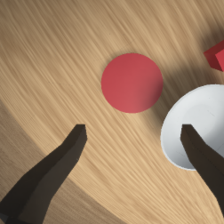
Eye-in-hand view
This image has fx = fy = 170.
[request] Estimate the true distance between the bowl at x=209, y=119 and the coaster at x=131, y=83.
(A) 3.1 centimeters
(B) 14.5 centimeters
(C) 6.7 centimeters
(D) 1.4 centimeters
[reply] (B) 14.5 centimeters
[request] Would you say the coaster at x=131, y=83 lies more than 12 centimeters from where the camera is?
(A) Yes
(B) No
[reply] (A) Yes
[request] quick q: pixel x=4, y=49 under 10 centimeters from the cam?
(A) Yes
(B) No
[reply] (B) No
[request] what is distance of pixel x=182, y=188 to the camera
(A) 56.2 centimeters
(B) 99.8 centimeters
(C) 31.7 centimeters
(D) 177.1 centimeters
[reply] (C) 31.7 centimeters
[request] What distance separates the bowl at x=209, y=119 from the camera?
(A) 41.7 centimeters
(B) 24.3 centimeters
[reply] (B) 24.3 centimeters
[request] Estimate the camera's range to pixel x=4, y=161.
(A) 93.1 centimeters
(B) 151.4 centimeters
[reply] (B) 151.4 centimeters
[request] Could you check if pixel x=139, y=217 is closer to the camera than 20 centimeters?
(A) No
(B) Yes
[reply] (A) No
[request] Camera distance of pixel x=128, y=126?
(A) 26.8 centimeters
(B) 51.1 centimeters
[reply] (A) 26.8 centimeters
